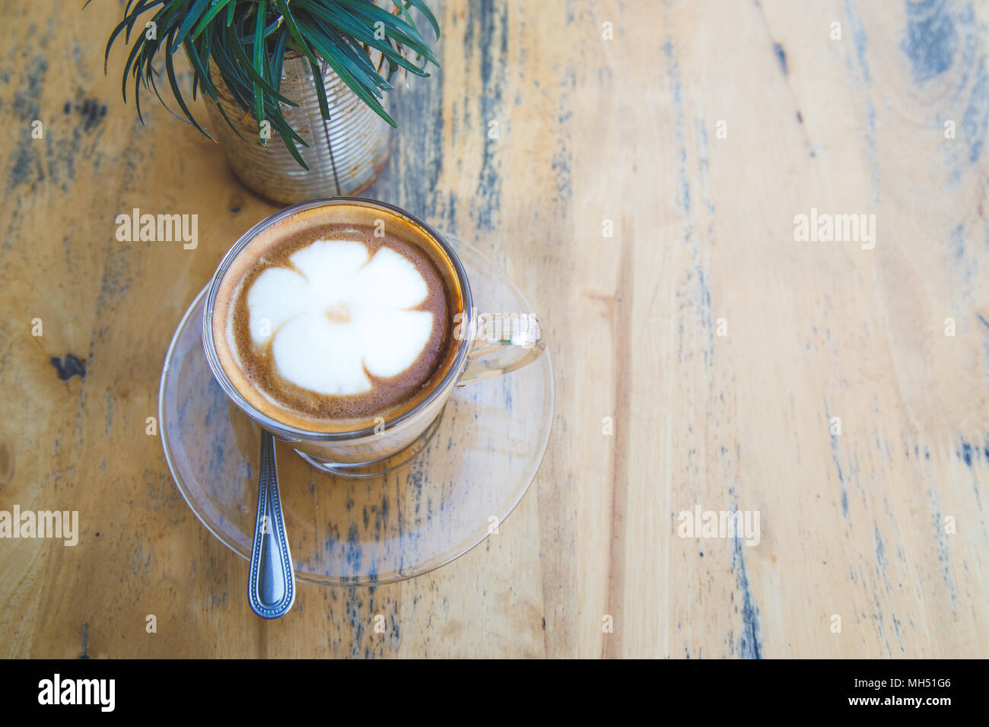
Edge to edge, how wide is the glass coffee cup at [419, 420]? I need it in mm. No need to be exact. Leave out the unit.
92
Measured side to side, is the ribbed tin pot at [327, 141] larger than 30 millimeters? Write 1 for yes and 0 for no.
1
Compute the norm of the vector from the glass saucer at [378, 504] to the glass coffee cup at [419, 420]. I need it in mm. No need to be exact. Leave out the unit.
50
